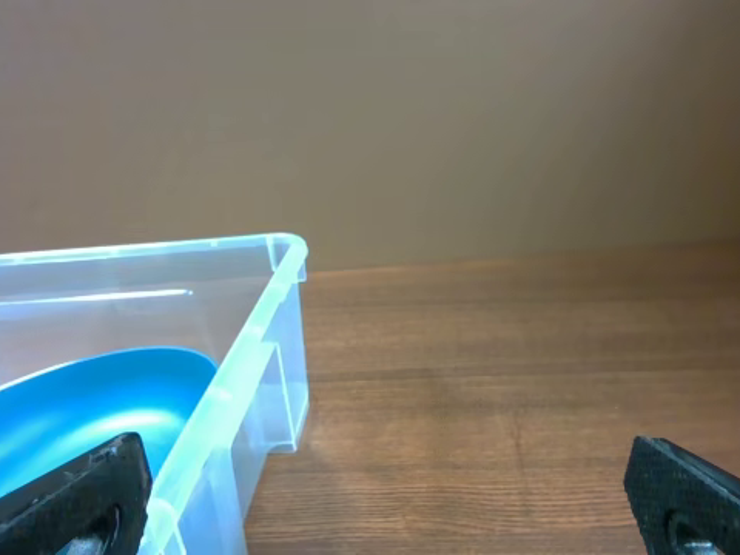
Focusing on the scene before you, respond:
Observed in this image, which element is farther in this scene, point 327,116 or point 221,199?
point 221,199

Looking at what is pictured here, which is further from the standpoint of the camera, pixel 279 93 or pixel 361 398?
pixel 279 93

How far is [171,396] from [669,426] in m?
0.339

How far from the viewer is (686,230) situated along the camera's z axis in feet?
1.902

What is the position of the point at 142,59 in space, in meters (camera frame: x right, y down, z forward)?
(-0.233, -0.224, 0.526)

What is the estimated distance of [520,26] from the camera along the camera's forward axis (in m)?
0.489

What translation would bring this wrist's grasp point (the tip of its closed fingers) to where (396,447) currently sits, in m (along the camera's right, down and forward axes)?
(0.013, 0.080, 0.242)

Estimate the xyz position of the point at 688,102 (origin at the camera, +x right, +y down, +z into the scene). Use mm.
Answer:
(344, -189, 515)

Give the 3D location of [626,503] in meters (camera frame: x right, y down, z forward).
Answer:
(0.147, 0.129, 0.276)

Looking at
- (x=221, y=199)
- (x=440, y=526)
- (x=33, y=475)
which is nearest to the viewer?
(x=440, y=526)

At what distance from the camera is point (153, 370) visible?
1.193 feet

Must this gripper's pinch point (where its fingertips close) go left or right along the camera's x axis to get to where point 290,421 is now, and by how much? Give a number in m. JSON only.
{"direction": "left", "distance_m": 0.059}

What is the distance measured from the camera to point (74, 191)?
605 mm

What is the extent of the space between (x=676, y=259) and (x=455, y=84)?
317 millimetres

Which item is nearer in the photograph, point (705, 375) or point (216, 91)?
point (705, 375)

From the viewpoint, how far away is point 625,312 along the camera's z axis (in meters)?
0.459

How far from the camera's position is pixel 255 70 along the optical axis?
1.717 ft

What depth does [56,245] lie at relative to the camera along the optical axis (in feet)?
2.117

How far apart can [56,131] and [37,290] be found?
248 mm

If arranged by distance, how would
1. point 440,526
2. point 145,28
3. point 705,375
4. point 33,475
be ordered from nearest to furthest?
point 440,526, point 33,475, point 705,375, point 145,28

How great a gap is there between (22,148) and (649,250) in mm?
735

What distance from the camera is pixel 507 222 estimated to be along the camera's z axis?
0.586 m

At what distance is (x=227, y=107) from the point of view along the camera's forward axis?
0.543m

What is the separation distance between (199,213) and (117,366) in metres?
0.273

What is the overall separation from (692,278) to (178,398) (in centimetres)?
50.2

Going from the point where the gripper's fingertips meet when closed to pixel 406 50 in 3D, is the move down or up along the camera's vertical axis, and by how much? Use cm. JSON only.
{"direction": "up", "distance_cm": 26.6}

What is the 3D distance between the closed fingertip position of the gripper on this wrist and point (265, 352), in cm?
16.9
